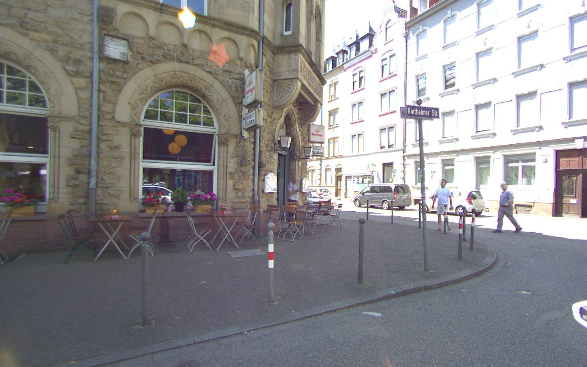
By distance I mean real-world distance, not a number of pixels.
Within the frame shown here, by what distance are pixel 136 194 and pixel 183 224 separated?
126cm

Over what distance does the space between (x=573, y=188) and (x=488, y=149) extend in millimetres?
5127

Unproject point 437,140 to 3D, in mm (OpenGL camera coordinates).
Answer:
(11344, 3473, -24024)

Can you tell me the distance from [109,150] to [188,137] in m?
5.84

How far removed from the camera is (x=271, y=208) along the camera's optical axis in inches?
319

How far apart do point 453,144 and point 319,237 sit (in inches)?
749

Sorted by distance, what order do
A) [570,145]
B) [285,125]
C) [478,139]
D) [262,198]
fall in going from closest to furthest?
1. [262,198]
2. [285,125]
3. [570,145]
4. [478,139]

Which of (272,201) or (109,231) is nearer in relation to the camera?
(109,231)

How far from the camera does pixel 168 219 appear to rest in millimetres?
7066

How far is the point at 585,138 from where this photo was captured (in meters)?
16.3

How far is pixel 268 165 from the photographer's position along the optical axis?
8.94m

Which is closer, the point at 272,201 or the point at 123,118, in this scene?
the point at 123,118

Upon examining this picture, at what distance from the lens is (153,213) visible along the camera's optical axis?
6137 millimetres

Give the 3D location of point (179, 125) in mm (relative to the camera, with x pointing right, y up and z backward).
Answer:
(-2888, 1432, -7480)

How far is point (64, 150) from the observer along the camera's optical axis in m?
6.14

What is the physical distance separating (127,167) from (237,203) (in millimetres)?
2654

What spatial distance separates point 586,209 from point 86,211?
27.6 metres

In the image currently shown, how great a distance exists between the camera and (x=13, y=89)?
5.98 m

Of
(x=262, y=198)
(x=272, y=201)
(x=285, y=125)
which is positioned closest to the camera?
(x=262, y=198)

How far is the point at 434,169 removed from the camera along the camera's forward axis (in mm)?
24350

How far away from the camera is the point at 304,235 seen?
8417 millimetres

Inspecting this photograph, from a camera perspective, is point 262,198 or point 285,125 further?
point 285,125

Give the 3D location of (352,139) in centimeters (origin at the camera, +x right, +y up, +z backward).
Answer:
(635, 492, -3359)
